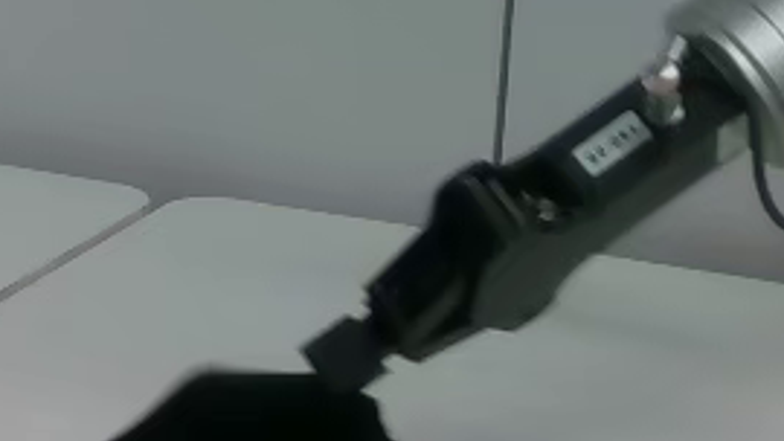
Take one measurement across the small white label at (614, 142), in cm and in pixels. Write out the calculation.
Real span ≈ 2.3 cm
Opposite edges: (582, 167), (642, 122)
Span in the image = √((642 - 582)² + (167 - 122)²) = 75 px
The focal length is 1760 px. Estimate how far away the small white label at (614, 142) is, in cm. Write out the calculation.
Distance from the camera = focal length · real span / span in the image = 1760 · 2.3 / 75 = 54.0 cm
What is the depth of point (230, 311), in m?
0.724
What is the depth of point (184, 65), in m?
0.898
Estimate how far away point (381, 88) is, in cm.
86.8
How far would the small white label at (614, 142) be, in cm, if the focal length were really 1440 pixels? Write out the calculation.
Distance from the camera = focal length · real span / span in the image = 1440 · 2.3 / 75 = 44.2 cm
